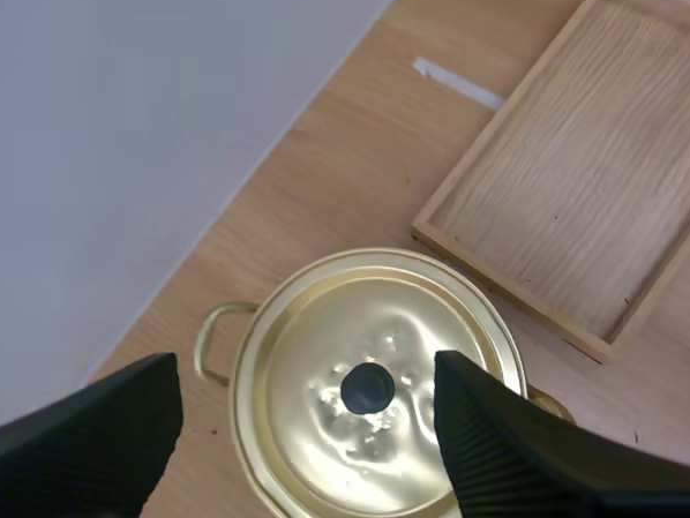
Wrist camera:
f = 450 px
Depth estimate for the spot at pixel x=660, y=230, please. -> Depth: 31.3 cm.
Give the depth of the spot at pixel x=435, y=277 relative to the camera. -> Close to 27.8 cm.
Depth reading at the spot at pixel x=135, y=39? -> Roughly 23.9 cm from the viewpoint.
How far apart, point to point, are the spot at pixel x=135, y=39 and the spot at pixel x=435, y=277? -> I get 21.6 cm.
